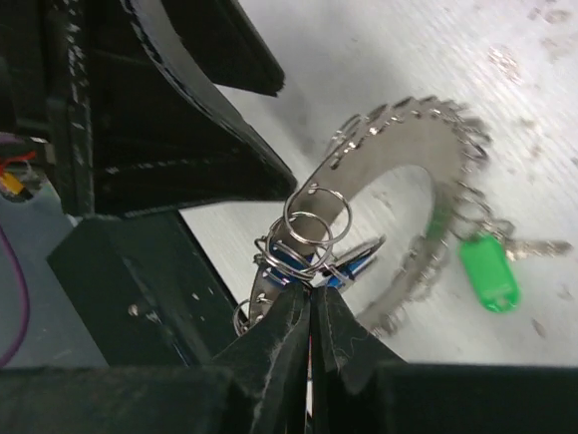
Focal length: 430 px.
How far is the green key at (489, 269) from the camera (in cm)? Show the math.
True size: about 4.4 cm
Opposite edges: (475, 238), (507, 310)
Size in pixels = sqrt((507 - 475)^2 + (310 - 238)^2) = 79 px
Distance = focal length * true size / size in pixels = 430 * 4.4 / 79 = 23.9 cm
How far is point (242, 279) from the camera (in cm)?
30.7
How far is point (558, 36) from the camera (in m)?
0.225
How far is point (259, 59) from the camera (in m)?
0.214
